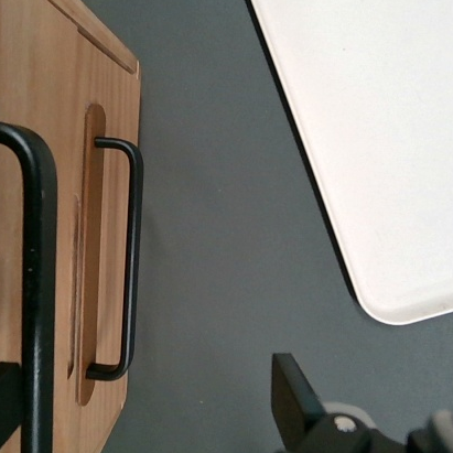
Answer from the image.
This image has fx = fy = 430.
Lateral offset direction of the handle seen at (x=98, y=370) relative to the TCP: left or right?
left

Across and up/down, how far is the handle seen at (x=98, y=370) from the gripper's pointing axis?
0.040 m left / 0.074 m down

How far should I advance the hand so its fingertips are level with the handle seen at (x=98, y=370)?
0.136 m

